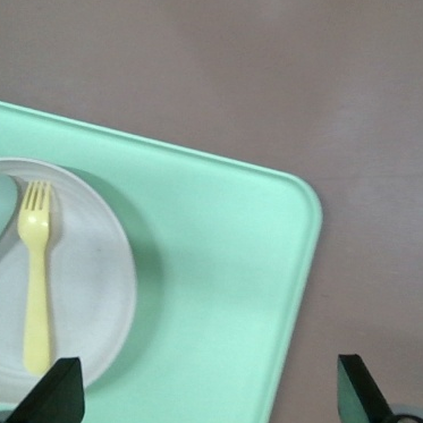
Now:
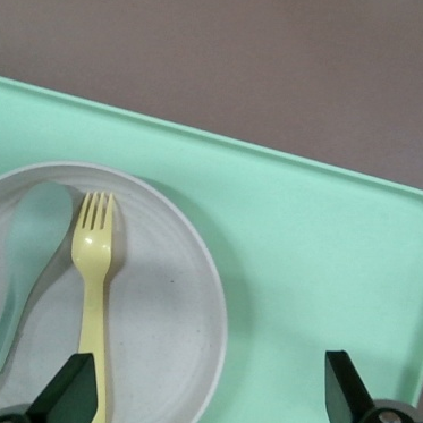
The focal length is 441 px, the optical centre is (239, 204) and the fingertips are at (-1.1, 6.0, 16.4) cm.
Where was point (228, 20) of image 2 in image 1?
[140, 42]
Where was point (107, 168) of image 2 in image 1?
[42, 162]
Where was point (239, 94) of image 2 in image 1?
[149, 101]
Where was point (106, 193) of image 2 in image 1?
[44, 181]
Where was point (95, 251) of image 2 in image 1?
[37, 227]
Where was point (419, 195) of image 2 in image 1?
[288, 178]
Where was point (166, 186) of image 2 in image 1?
[91, 175]
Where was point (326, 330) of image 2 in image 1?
[219, 286]
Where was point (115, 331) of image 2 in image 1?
[56, 291]
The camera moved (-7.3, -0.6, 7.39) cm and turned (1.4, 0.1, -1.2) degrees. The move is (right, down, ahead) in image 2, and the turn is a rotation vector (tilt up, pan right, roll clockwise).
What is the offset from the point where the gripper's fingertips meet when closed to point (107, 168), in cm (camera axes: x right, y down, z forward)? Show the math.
In image 1: (42, 162)
Lens distortion: small
Without the rotation = (42, 162) rotated by (-1.4, -0.1, 1.2) degrees = (42, 169)
Parallax in x = 42 - 107 = -65 px
Pixels from centre = 42 - 239 = -197 px
Depth = (focal length * move right - pixels from centre * move ahead) / parallax = (441 * (-7.3) - (-197) * 7.39) / (-65) = (-3219.3 - (-1455.83)) / (-65) = -1763.47 / (-65) = 27.1 cm
Right of the camera = (x - centre x) * depth / focal length = (107 - 239) * 27.1 / 441 = -8.1 cm
Down from the camera = (y - centre y) * depth / focal length = (168 - 204) * 27.1 / 441 = -2.2 cm
Offset = (right, down, depth) - fingertips = (-8.1, -2.2, 27.1) - (-1.1, 6.0, 16.4) = (-7.0, -8.2, 10.7) cm
Between the fingers? no
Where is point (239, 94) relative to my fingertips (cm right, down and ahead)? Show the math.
In image 1: (149, 101)
Lens distortion: small
Without the rotation = (149, 101) rotated by (-1.4, -0.1, 1.2) degrees = (151, 110)
Parallax in x = 151 - 239 = -88 px
Pixels from centre = 151 - 239 = -88 px
Depth = (focal length * move right - pixels from centre * move ahead) / parallax = (441 * (-7.3) - (-88) * 7.39) / (-88) = (-3219.3 - (-650.32)) / (-88) = -2568.98 / (-88) = 29.2 cm
Right of the camera = (x - centre x) * depth / focal length = (239 - 239) * 29.2 / 441 = 0.0 cm
Down from the camera = (y - centre y) * depth / focal length = (94 - 204) * 29.2 / 441 = -7.3 cm
Offset = (right, down, depth) - fingertips = (0.0, -7.3, 29.2) - (-1.1, 6.0, 16.4) = (1.1, -13.3, 12.8) cm
Between the fingers? no
